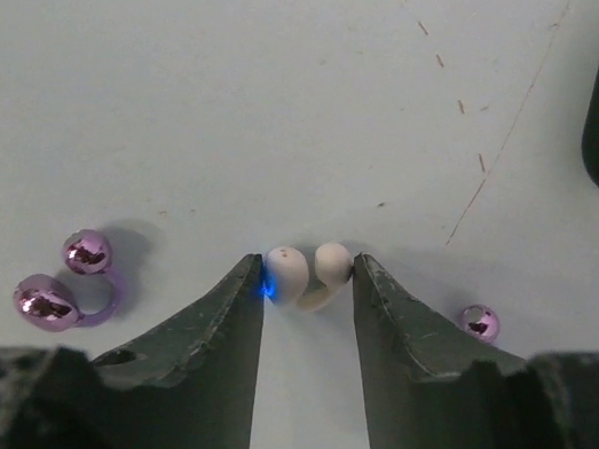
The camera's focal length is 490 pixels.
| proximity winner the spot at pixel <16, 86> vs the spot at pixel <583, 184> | spot at pixel <16, 86> |
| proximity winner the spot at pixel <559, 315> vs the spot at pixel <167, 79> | spot at pixel <167, 79> |
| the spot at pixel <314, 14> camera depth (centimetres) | 13.9 |
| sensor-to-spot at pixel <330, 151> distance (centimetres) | 14.8 |
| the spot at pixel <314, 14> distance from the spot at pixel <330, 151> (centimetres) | 4.0 |
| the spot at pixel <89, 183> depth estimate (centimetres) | 14.2 |
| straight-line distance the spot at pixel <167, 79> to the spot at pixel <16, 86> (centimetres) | 4.0 |
